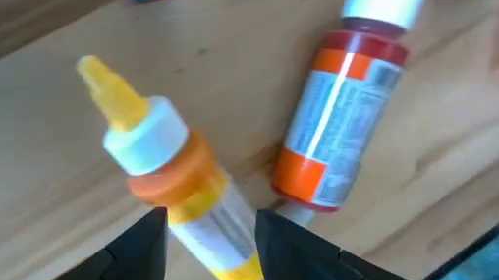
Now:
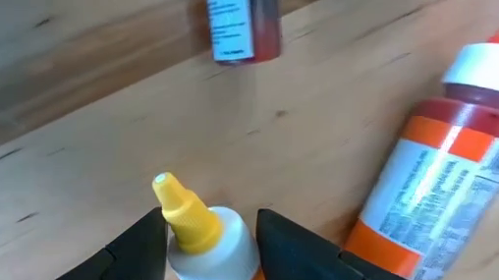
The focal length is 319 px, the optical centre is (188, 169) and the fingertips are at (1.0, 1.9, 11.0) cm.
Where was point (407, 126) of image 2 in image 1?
[316, 58]
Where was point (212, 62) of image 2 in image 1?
[133, 1]
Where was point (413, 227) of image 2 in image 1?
[319, 142]
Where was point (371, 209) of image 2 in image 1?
[290, 134]
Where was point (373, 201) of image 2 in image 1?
[293, 129]
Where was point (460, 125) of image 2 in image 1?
[352, 51]
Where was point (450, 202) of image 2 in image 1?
[344, 117]
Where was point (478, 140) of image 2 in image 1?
[364, 62]
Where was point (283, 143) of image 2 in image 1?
[209, 79]
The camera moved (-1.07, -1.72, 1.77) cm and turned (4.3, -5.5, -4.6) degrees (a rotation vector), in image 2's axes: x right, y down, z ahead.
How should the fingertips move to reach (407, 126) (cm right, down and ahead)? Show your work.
Same point in image 1: (316, 58)
Lens distortion: small
Without the rotation = (316, 58) rotated by (-4.3, 5.5, 4.6) degrees = (358, 92)
Shift in x = 358 - 407 = -49 px
Pixels from centre = 358 - 188 = 170 px
Depth = (focal length * move right - pixels from centre * move ahead) / shift = (319 * (-1.07) - 170 * 1.77) / (-49) = (-341.33 - 300.9) / (-49) = -642.23 / (-49) = 13.1 cm
Right of the camera = (x - centre x) * depth / focal length = (407 - 188) * 13.1 / 319 = 9.0 cm
Down from the camera = (y - centre y) * depth / focal length = (126 - 169) * 13.1 / 319 = -1.8 cm
Offset = (right, down, depth) - fingertips = (9.0, -1.8, 13.1) - (1.0, 1.9, 11.0) = (8.0, -3.7, 2.1) cm
Would the fingertips close on that exact spot? no
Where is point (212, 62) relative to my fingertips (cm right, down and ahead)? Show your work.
Same point in image 1: (133, 1)
Lens distortion: small
Without the rotation = (133, 1) rotated by (-4.3, 5.5, 4.6) degrees = (178, 29)
Shift in x = 178 - 212 = -34 px
Pixels from centre = 178 - 188 = -10 px
Depth = (focal length * move right - pixels from centre * move ahead) / shift = (319 * (-1.07) - (-10) * 1.77) / (-34) = (-341.33 - (-17.7)) / (-34) = -323.63 / (-34) = 9.5 cm
Right of the camera = (x - centre x) * depth / focal length = (212 - 188) * 9.5 / 319 = 0.7 cm
Down from the camera = (y - centre y) * depth / focal length = (62 - 169) * 9.5 / 319 = -3.2 cm
Offset = (right, down, depth) - fingertips = (0.7, -3.2, 9.5) - (1.0, 1.9, 11.0) = (-0.3, -5.1, -1.5) cm
Would the fingertips close on that exact spot? no
